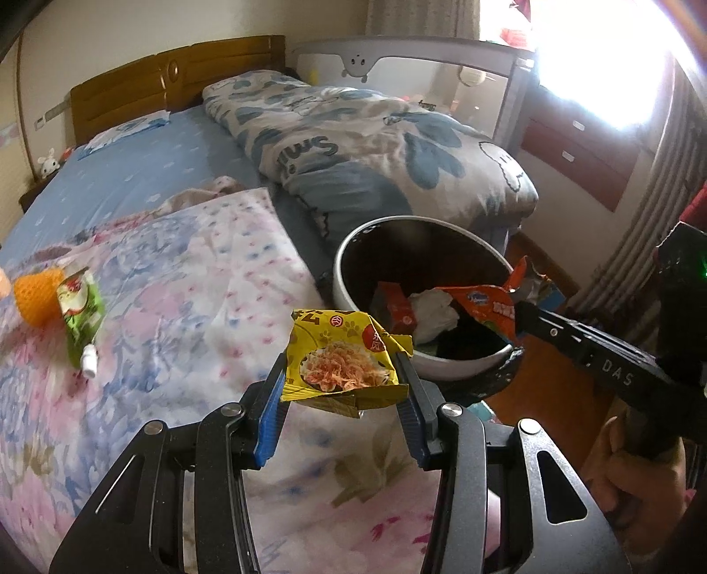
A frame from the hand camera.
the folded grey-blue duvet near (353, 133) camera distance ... 17.3 inches
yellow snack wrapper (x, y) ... (342, 358)
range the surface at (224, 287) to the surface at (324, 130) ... 14.2 inches
